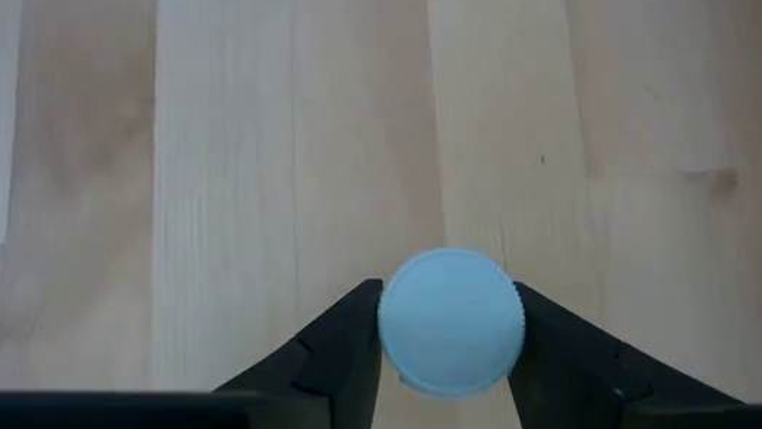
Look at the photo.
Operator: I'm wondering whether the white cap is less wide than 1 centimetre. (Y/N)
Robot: N
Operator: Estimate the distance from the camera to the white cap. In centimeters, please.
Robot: Roughly 8.9 centimetres from the viewpoint.
